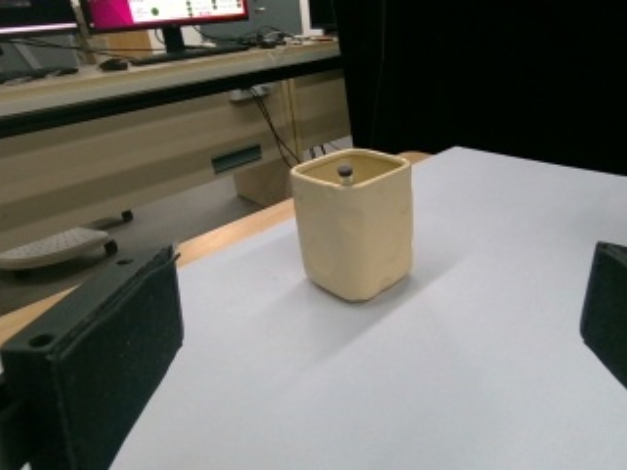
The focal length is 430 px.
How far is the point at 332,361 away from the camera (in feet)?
1.010

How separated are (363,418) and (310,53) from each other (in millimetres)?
1577

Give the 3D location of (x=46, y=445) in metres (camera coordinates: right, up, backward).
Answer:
(-0.036, -0.029, -0.059)

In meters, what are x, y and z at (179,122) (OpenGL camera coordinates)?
(-0.454, 0.383, -1.468)

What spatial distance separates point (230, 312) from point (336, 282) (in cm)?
9.7

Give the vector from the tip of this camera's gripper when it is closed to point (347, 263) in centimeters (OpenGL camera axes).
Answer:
(1.2, -1.5, -22.6)

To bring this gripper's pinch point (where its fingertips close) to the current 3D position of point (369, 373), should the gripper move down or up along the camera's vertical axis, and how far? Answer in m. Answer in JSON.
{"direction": "down", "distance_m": 0.088}

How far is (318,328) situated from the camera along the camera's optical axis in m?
0.342

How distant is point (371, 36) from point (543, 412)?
1395mm

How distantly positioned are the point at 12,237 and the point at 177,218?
895mm

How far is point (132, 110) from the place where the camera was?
1055 mm

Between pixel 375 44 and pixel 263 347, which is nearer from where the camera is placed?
pixel 263 347

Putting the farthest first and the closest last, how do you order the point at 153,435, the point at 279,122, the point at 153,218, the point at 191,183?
the point at 153,218 → the point at 279,122 → the point at 191,183 → the point at 153,435

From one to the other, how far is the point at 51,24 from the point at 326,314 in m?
1.644

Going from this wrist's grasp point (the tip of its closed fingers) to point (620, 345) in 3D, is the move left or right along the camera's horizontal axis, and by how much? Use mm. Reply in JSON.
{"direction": "right", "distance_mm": 45}

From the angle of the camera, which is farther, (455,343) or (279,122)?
(279,122)

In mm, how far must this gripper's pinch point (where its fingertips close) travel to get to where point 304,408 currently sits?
193

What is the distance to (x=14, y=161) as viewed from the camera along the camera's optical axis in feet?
4.003

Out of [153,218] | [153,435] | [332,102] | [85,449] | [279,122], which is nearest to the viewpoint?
[85,449]

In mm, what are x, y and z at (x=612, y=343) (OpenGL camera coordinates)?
(61, -22, -83)

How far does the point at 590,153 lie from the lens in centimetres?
114.9

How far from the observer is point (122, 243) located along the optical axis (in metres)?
1.966

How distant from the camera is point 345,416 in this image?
0.867 feet

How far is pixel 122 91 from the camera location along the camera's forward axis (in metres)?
1.256

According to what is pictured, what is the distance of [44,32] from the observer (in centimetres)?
148.6
